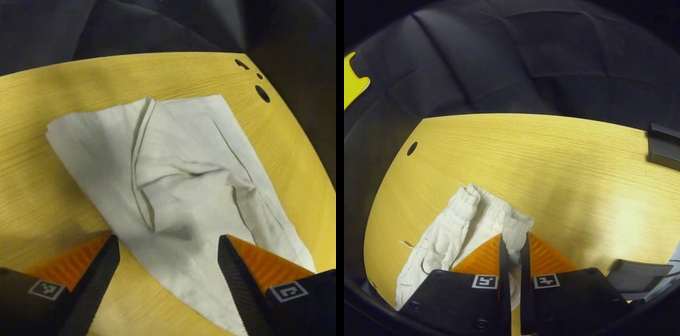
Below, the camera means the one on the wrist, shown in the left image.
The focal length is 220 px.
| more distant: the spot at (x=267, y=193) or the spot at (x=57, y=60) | spot at (x=57, y=60) |
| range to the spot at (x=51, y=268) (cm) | 8.4 |
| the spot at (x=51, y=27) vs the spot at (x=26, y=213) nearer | spot at (x=26, y=213) |
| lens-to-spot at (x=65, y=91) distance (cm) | 15.0 |
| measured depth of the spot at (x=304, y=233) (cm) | 31.4 |
